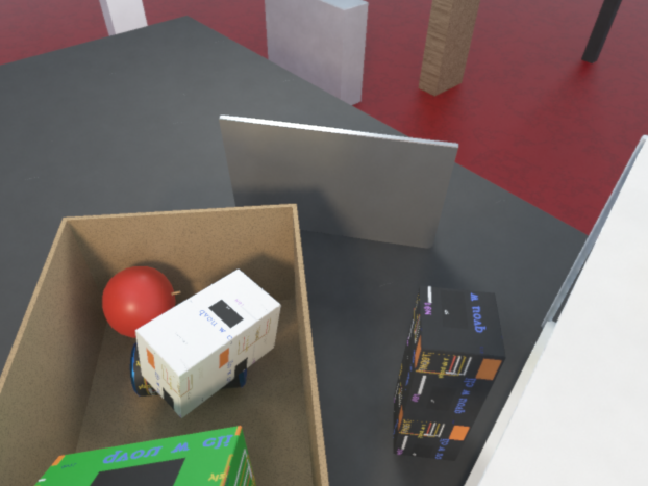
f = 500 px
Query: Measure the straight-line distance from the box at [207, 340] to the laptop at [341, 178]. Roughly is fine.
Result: Somewhere around 32cm.
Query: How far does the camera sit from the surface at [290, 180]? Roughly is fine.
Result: Somewhere near 72cm.
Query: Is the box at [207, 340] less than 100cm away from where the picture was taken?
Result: yes
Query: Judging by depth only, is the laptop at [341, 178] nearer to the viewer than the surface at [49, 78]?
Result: yes
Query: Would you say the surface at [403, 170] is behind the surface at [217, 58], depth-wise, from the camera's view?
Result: no
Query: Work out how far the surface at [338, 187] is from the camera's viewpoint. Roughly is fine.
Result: Depth: 71cm.
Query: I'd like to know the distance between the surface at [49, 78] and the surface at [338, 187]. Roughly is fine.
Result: That's roughly 85cm.
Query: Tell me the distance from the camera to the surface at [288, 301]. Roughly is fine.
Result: The depth is 69cm.
